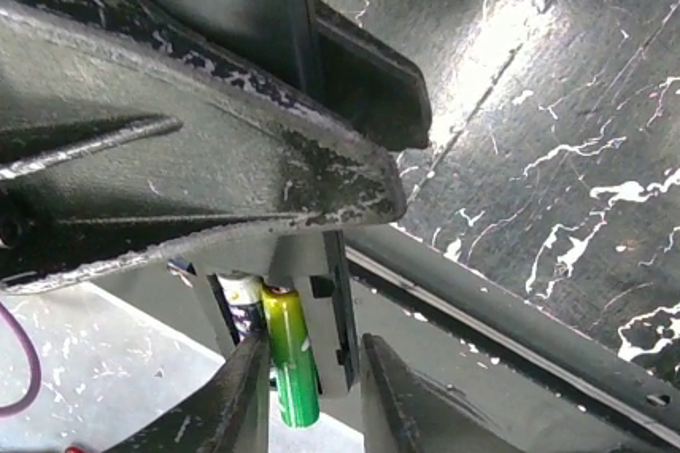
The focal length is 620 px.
For the green battery located at column 282, row 302, what's the left/right correction for the gripper (centimetres)? Leave out the unit. Count right as positive.
-0.8
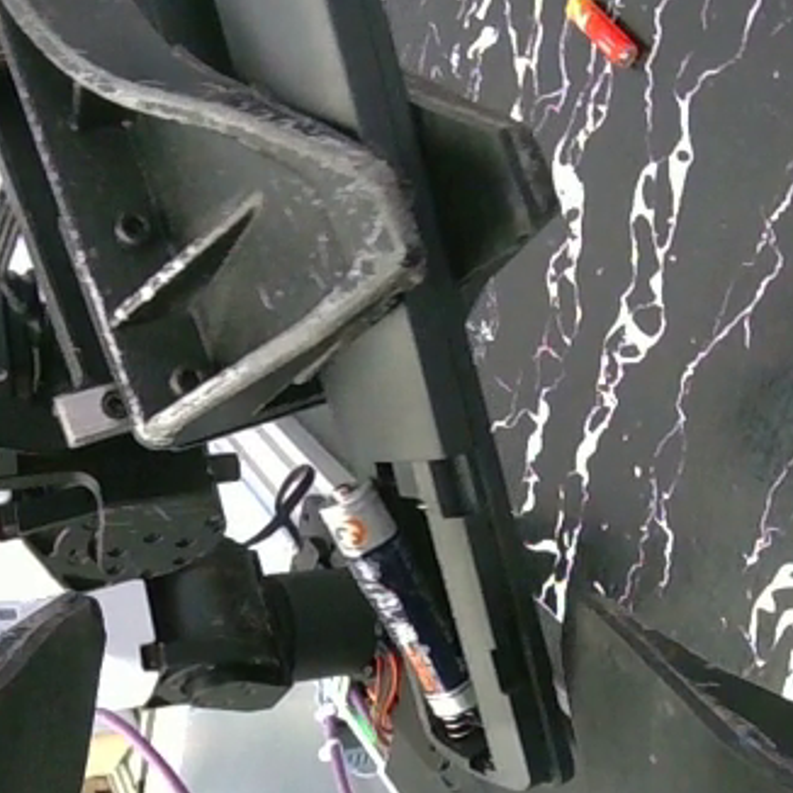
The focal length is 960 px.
For the orange-tipped battery, what's the left/right correction for the gripper (centimetres)? Leave out the unit. Count right as positive.
10.0
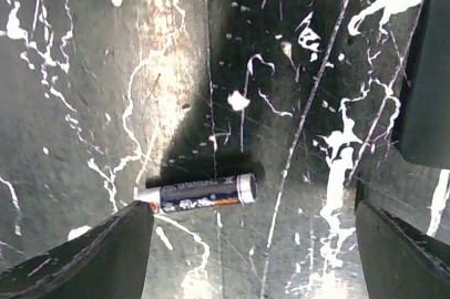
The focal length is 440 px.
For the small battery, what's the left/right correction for the gripper (centimetres)? Leave out the unit. Use signs: + is right.
-1.0
